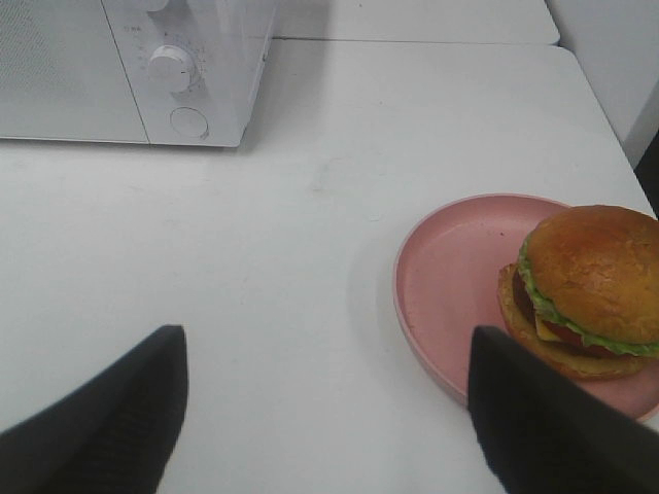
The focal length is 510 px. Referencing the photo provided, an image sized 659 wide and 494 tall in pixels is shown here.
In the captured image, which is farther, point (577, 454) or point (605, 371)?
point (605, 371)

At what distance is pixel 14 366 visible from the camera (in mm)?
377

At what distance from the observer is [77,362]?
1.244 feet

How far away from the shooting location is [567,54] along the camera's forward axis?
0.678 metres

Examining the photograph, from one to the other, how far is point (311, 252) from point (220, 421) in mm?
158

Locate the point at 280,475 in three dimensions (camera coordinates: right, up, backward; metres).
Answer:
(-0.031, -0.157, -0.325)

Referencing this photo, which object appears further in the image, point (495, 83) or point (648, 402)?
point (495, 83)

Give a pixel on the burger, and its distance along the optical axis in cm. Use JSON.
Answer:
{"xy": [592, 289], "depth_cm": 31.5}

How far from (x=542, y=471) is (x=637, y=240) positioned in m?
0.277

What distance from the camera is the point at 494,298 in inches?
16.04

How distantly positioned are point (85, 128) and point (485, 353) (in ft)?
1.660

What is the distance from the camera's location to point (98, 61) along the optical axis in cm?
45.8

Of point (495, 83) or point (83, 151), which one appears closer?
point (83, 151)

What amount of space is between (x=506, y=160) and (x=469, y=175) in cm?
4.9

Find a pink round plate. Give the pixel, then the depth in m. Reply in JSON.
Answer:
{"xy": [463, 279], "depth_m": 0.420}

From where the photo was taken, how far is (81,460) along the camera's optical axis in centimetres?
6.8

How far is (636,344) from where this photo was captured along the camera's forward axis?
0.314 metres

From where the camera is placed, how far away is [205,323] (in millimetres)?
401

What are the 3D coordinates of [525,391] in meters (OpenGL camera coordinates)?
(0.035, -0.030, -0.093)
